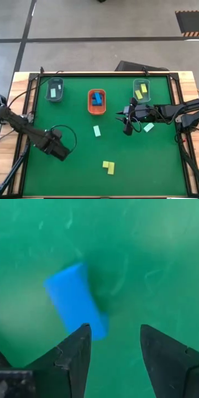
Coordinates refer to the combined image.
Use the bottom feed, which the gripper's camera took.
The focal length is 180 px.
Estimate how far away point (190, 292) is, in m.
0.152
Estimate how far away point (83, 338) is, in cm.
8.5
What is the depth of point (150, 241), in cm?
14.0
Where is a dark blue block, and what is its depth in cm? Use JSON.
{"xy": [76, 307], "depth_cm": 13.4}
